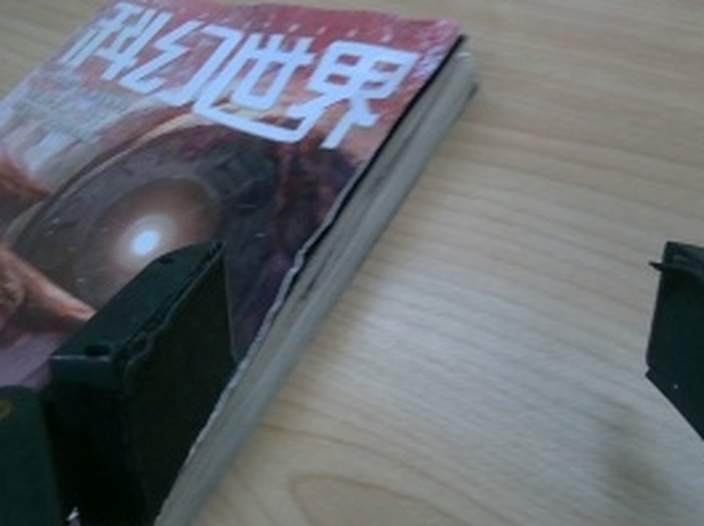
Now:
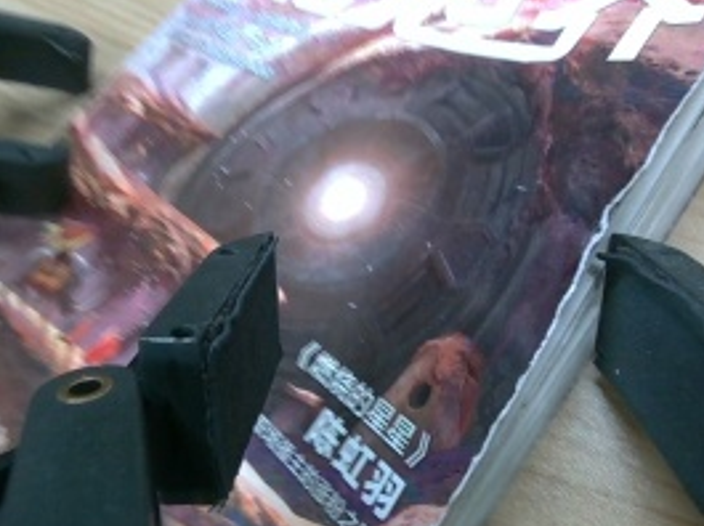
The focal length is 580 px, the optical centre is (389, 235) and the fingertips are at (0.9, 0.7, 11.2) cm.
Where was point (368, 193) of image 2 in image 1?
[162, 237]
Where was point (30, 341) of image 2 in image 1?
out of view
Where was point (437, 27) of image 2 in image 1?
[223, 109]
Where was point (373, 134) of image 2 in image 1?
[170, 191]
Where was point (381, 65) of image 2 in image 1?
[181, 136]
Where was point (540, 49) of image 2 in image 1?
[287, 132]
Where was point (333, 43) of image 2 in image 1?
[146, 117]
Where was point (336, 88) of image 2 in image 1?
[146, 154]
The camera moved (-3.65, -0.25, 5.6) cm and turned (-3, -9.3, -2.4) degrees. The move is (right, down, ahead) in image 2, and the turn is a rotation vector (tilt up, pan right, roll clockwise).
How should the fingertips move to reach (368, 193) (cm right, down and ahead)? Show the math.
Same point in image 1: (162, 237)
Lens distortion: small
With the camera's turn undone = (162, 237) rotated by (3, 9.3, 2.4) degrees = (265, 200)
Shift in x = 265 - 368 = -103 px
Pixels from centre = 265 - 389 = -124 px
Depth = (focal length * move right - pixels from centre * move ahead) / shift = (580 * (-3.65) - (-124) * 5.6) / (-103) = (-2117 - (-694.4)) / (-103) = -1422.6 / (-103) = 13.8 cm
Right of the camera = (x - centre x) * depth / focal length = (368 - 389) * 13.8 / 580 = -0.5 cm
Down from the camera = (y - centre y) * depth / focal length = (193 - 235) * 13.8 / 580 = -1.0 cm
From the fingertips = (right, down, depth) - fingertips = (-0.5, -1.0, 13.8) - (0.9, 0.7, 11.2) = (-1.4, -1.7, 2.6) cm
Would the fingertips close on that exact spot? no
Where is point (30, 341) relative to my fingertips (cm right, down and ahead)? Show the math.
Same point in image 1: out of view, so can't triangulate
Depth by eye ~ 15.7 cm
Right of the camera = (x - centre x) * depth / focal length = (30 - 389) * 15.7 / 580 = -9.7 cm
Down from the camera = (y - centre y) * depth / focal length = (341 - 235) * 15.7 / 580 = 2.9 cm
From the fingertips = (right, down, depth) - fingertips = (-9.7, 2.9, 15.7) - (0.9, 0.7, 11.2) = (-10.6, 2.2, 4.5) cm
Would the fingertips close on that exact spot? no
